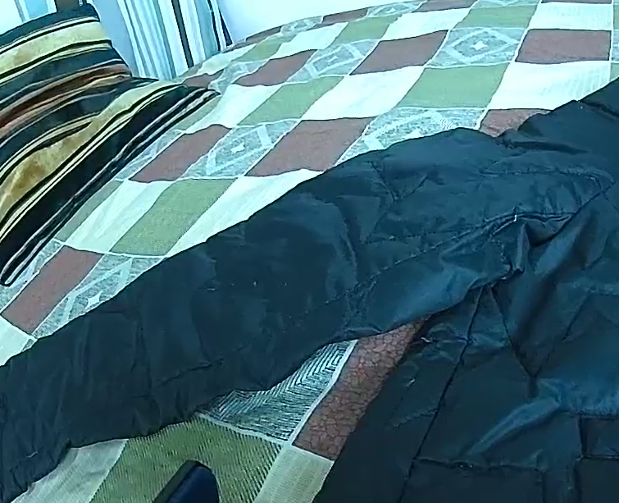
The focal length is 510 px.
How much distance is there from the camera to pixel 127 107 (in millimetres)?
666

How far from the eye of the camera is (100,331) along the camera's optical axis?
30.3 centimetres

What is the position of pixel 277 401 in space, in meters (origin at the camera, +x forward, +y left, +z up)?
(0.229, 0.016, -0.069)

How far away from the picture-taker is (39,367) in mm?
300

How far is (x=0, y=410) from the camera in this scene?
284 mm

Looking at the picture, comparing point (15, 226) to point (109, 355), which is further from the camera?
point (15, 226)

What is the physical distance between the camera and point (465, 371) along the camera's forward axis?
18.3 centimetres

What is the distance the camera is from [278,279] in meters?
0.27

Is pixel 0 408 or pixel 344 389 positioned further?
pixel 0 408

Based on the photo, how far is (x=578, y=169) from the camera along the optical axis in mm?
253

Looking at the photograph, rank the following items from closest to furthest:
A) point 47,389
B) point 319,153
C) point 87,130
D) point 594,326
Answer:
point 594,326 → point 47,389 → point 319,153 → point 87,130

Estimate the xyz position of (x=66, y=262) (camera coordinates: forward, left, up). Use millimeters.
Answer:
(464, 244, -2)

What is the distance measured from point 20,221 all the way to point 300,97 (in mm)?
357

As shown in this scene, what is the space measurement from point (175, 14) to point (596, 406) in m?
1.03

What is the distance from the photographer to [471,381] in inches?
6.90

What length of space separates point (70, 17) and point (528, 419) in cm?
89.3

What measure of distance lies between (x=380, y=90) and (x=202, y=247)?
0.26 meters

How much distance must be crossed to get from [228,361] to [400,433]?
0.10 m

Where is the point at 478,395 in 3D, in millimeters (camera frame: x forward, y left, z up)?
(167, -59, -51)

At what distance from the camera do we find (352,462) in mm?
165

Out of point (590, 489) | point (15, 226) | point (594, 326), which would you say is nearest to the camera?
point (590, 489)

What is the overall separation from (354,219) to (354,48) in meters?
0.44

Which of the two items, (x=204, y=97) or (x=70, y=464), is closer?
(x=70, y=464)
